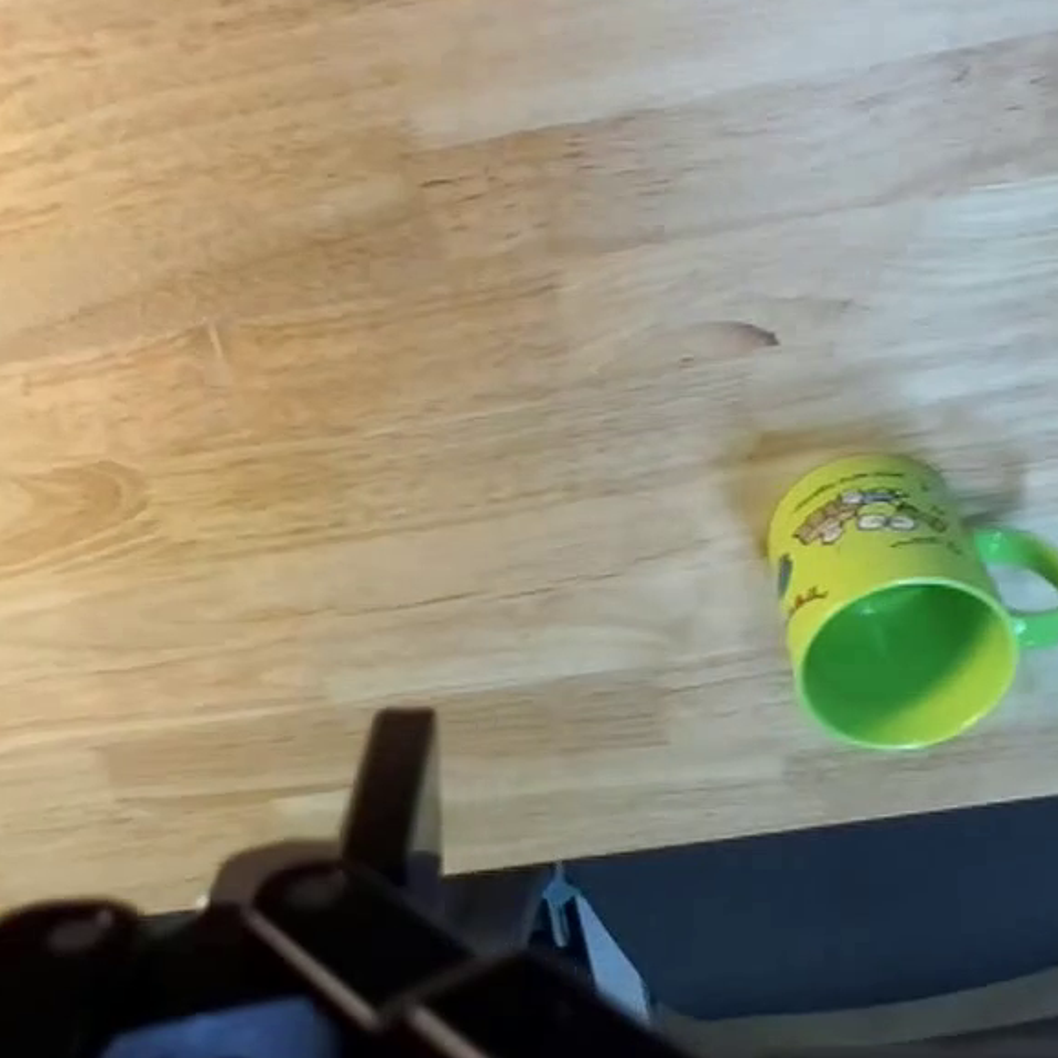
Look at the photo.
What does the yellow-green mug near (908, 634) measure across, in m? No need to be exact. 0.12 m
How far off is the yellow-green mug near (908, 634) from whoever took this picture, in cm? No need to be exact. 59 cm
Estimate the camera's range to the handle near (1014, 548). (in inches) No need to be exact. 22 in
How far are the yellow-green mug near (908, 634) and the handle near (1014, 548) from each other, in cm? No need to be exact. 6 cm
